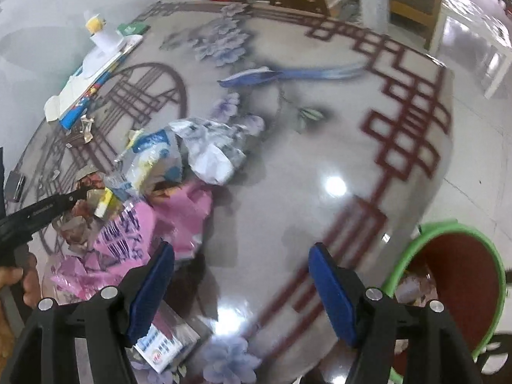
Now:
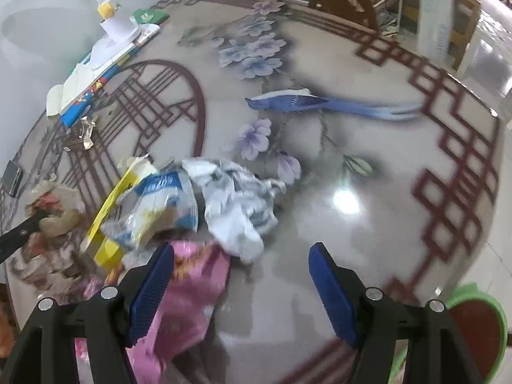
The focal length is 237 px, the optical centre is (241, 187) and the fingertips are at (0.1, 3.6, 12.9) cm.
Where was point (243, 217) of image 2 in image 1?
[215, 149]
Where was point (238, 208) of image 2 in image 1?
[211, 144]
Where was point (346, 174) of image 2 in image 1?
[301, 121]
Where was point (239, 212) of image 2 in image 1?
[212, 146]
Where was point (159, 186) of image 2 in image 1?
[151, 143]
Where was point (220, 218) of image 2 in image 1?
[199, 155]
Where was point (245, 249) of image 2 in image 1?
[219, 171]
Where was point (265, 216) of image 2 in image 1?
[234, 151]
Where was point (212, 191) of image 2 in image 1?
[193, 141]
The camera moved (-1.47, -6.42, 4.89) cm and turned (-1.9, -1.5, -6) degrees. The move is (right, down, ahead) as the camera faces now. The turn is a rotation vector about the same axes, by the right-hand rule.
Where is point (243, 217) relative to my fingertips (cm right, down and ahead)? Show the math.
Same point in image 1: (215, 149)
Lens distortion: small
Corrected for the turn = (215, 149) rotated by (1.9, 1.5, 6) degrees = (226, 139)
Disparity in y = 139 - 217 = -78 px
Pixels from centre = 139 - 187 = -48 px
Depth = (focal length * move down - pixels from centre * move ahead) / disparity = (237 * (-6.42) - (-48) * 4.89) / (-78) = (-1521.54 - (-234.72)) / (-78) = -1286.82 / (-78) = 16.5 cm
Right of the camera = (x - centre x) * depth / focal length = (243 - 241) * 16.5 / 237 = 0.1 cm
Down from the camera = (y - centre y) * depth / focal length = (217 - 187) * 16.5 / 237 = 2.1 cm
Offset = (right, down, depth) - fingertips = (0.1, 2.1, 16.5) - (0.1, 3.6, 12.9) = (0.0, -1.5, 3.6) cm
If I closed now, would that point be between the fingertips? no
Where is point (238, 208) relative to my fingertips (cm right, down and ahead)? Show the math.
Same point in image 1: (211, 144)
Lens distortion: small
Corrected for the turn = (211, 144) rotated by (1.9, 1.5, 6) degrees = (222, 133)
Disparity in y = 133 - 208 = -75 px
Pixels from centre = 133 - 187 = -54 px
Depth = (focal length * move down - pixels from centre * move ahead) / disparity = (237 * (-6.42) - (-54) * 4.89) / (-75) = (-1521.54 - (-264.06)) / (-75) = -1257.48 / (-75) = 16.8 cm
Right of the camera = (x - centre x) * depth / focal length = (238 - 241) * 16.8 / 237 = -0.2 cm
Down from the camera = (y - centre y) * depth / focal length = (208 - 187) * 16.8 / 237 = 1.5 cm
Offset = (right, down, depth) - fingertips = (-0.2, 1.5, 16.8) - (0.1, 3.6, 12.9) = (-0.3, -2.1, 3.9) cm
If I closed now, would that point be between the fingertips? no
